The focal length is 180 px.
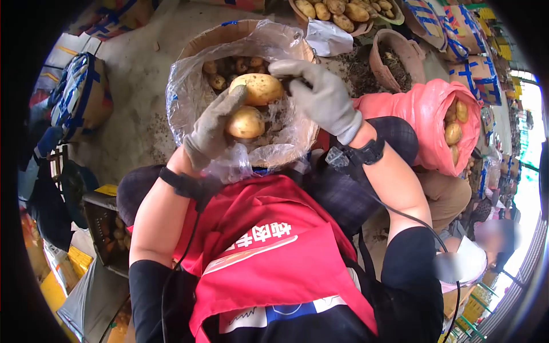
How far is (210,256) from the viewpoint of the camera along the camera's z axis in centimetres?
31.9

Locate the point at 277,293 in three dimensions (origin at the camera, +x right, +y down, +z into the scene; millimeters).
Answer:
(-11, 136, 180)

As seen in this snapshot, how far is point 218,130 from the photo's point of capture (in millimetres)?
239

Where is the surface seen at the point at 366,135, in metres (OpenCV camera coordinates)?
(0.122, -0.069, 0.241)

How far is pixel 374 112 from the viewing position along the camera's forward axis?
55.8cm

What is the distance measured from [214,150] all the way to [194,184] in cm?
6.9

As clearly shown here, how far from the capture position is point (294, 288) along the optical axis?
18.9 centimetres

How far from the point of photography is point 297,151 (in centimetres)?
46.1

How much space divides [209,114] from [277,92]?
0.104 m

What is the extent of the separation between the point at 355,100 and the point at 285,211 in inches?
22.92

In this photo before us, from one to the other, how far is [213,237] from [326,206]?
277 mm

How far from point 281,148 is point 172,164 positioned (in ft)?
1.095

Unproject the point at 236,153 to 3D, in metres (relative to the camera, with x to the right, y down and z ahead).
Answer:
(-0.146, -0.080, 0.499)

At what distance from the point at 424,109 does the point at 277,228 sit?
1.637ft

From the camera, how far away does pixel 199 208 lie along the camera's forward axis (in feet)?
0.999

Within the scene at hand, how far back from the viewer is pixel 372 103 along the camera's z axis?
58.1cm

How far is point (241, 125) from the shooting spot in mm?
239

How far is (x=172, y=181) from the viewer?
0.237 meters
